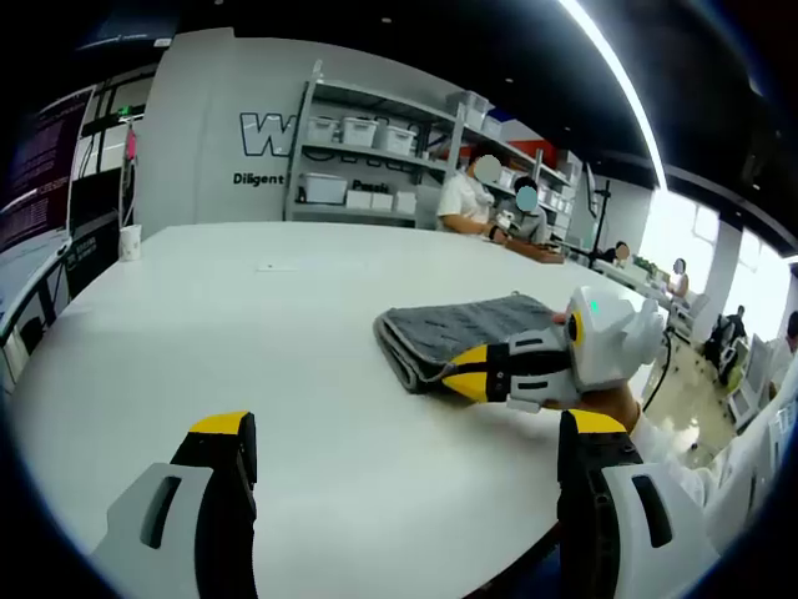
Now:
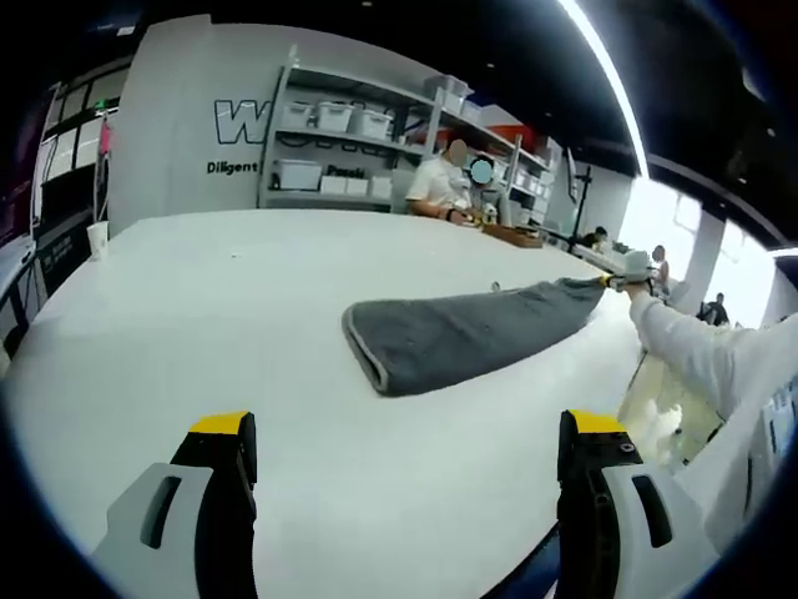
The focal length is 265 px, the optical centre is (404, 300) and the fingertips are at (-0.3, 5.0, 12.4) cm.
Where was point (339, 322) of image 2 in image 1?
[371, 328]
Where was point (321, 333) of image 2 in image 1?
[348, 340]
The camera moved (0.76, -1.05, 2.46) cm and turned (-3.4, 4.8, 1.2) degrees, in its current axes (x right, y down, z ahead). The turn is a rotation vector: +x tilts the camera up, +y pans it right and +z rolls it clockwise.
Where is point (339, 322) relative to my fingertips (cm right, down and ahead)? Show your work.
Match in image 1: (371, 328)
Lens distortion: small
Corrected for the turn = (371, 328) rotated by (3.4, -4.8, -1.2) degrees = (349, 313)
Disparity in x = 349 − 339 = 10 px
Pixels from centre = 349 − 404 = -55 px
Depth = (focal length × move right − pixels from centre × move ahead) / disparity = (265 × 0.76 − (-55) × 2.46) / 10 = (201.4 − (-135.3)) / 10 = 336.7 / 10 = 33.7 cm
Right of the camera ≈ -8.4 cm
Down from the camera ≈ 2.9 cm
Offset = (right, down, depth) − fingertips = (-8.4, 2.9, 33.7) − (-0.3, 5.0, 12.4) = (-8.1, -2.1, 21.3) cm
Would the fingertips close on that exact spot? no
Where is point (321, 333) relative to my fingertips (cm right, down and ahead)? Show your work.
Match in image 1: (348, 340)
Lens distortion: too large to triangulate
Depth by eye ≈ 30.6 cm
Right of the camera ≈ -10.0 cm
Down from the camera ≈ 4.0 cm
Offset = (right, down, depth) − fingertips = (-10.0, 4.0, 30.6) − (-0.3, 5.0, 12.4) = (-9.7, -1.0, 18.2) cm
Would the fingertips close on that exact spot? no
